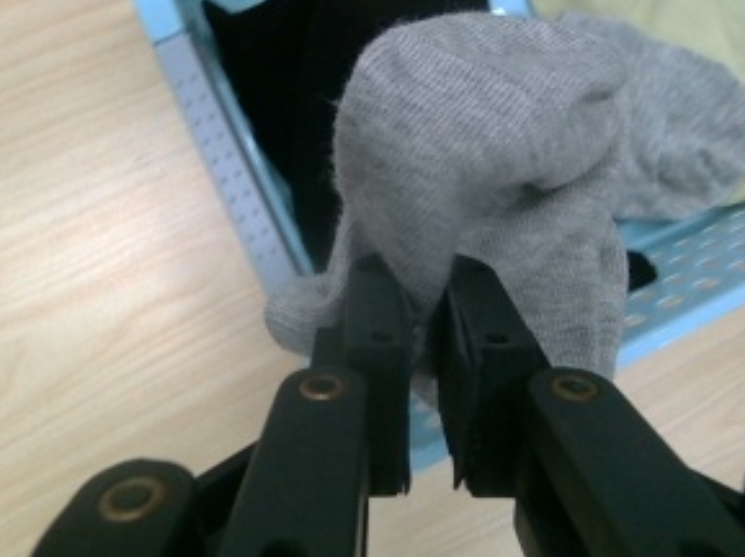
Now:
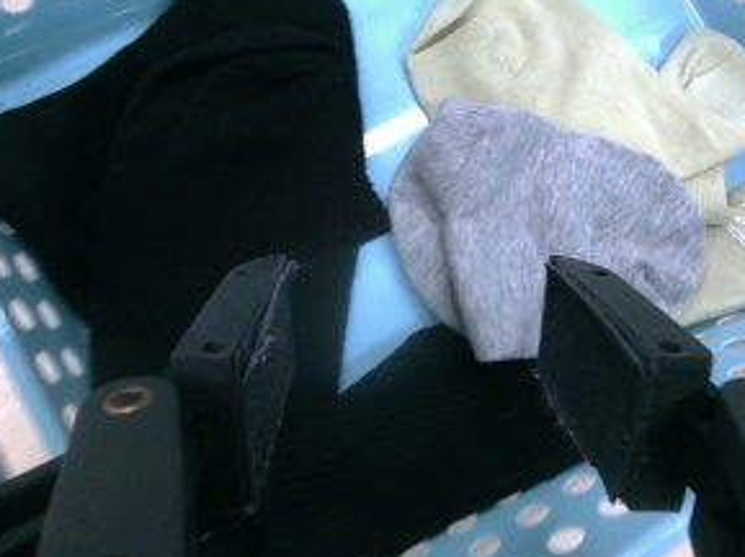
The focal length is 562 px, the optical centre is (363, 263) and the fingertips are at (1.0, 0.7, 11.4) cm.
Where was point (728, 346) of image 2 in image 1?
out of view
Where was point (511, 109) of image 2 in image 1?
[614, 21]
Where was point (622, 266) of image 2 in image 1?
[686, 153]
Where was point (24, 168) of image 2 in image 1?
[257, 51]
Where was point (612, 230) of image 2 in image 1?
[682, 124]
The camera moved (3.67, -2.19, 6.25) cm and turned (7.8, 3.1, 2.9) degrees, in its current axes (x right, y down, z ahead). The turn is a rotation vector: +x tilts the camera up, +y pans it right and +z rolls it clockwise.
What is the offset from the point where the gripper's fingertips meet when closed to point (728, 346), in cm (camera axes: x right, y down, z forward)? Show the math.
In image 1: out of view, so can't triangulate
Depth by eye ~ 17.9 cm
Right of the camera = (x - centre x) * depth / focal length = (728 - 363) * 17.9 / 562 = 11.6 cm
Down from the camera = (y - centre y) * depth / focal length = (346 - 263) * 17.9 / 562 = 2.6 cm
From the fingertips = (right, down, depth) - fingertips = (11.6, 2.6, 17.9) - (1.0, 0.7, 11.4) = (10.6, 1.9, 6.5) cm
Between the fingers? no
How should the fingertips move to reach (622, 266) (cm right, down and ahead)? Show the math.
In image 1: (686, 153)
Lens distortion: small
With the camera's turn undone = (686, 153) rotated by (-7.8, -3.1, -2.9) degrees = (637, 218)
Shift in y = 218 - 266 = -48 px
Pixels from centre = 218 - 263 = -45 px
Depth = (focal length * move down - pixels from centre * move ahead) / shift = (562 * (-2.19) - (-45) * 6.25) / (-48) = (-1230.78 - (-281.25)) / (-48) = -949.53 / (-48) = 19.8 cm
Right of the camera = (x - centre x) * depth / focal length = (622 - 363) * 19.8 / 562 = 9.1 cm
Down from the camera = (y - centre y) * depth / focal length = (266 - 263) * 19.8 / 562 = 0.1 cm
From the fingertips = (right, down, depth) - fingertips = (9.1, 0.1, 19.8) - (1.0, 0.7, 11.4) = (8.1, -0.6, 8.4) cm
Between the fingers? no
